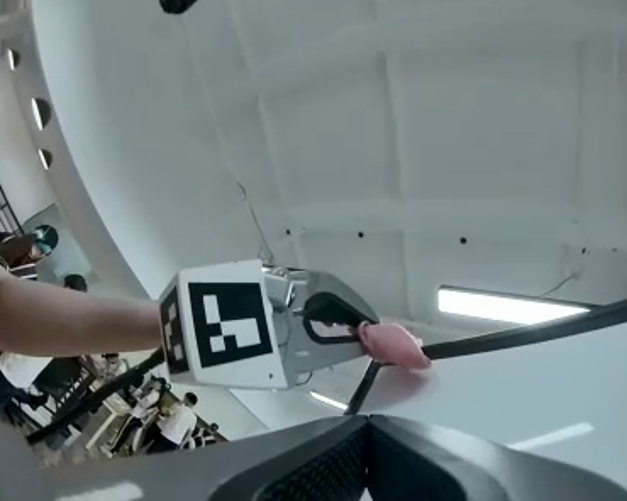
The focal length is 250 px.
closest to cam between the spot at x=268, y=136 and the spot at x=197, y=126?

It's the spot at x=268, y=136.

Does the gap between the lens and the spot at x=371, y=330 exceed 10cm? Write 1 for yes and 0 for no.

1

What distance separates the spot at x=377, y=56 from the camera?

About 180cm.

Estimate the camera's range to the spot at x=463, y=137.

Depth: 171cm.

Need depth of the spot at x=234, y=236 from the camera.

Its depth is about 386cm.

